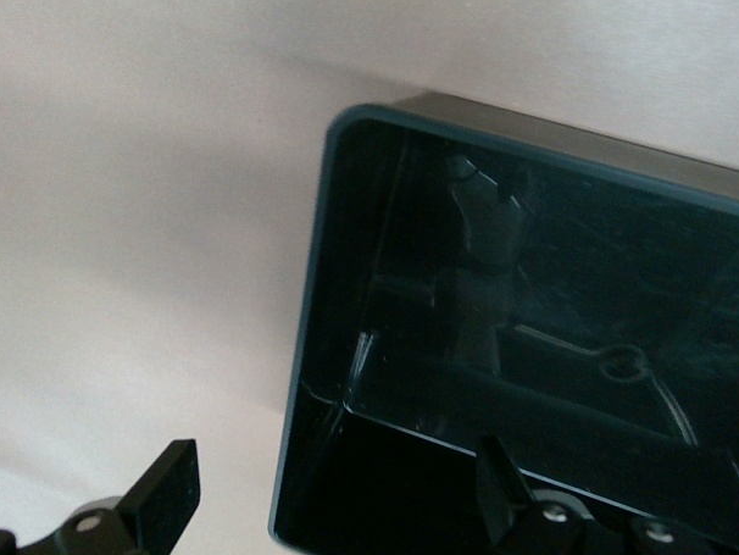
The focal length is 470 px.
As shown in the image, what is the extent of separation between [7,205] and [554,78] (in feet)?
1.206

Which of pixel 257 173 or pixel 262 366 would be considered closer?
pixel 257 173

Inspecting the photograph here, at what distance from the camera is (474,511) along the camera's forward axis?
11.58 inches

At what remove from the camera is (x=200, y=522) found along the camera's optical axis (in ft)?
1.569

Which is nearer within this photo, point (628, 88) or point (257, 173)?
point (628, 88)

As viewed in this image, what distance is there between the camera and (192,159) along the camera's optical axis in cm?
27.7

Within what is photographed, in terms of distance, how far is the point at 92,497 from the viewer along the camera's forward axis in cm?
51.4

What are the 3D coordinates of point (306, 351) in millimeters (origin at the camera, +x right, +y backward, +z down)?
(-27, -205, 32)

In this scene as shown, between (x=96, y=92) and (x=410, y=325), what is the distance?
0.758ft

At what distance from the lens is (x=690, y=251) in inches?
8.91

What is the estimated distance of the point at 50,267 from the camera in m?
0.355

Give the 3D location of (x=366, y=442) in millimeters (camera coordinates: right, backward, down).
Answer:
(-2, -317, 111)

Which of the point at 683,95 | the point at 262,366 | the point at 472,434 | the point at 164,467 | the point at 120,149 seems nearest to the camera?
the point at 164,467

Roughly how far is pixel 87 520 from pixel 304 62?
0.210m

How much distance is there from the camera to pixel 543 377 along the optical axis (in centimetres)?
28.3

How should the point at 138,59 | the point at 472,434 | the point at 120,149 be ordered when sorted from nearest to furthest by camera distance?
1. the point at 138,59
2. the point at 120,149
3. the point at 472,434

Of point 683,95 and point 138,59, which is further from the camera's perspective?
point 138,59

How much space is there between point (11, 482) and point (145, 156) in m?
0.500

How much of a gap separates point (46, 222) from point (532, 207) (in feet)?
1.074

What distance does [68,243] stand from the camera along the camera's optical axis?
33.8 cm

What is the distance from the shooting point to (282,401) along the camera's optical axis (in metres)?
0.353

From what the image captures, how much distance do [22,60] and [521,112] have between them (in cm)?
28.8

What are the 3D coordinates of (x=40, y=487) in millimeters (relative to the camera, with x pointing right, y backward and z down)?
(-378, -539, 241)
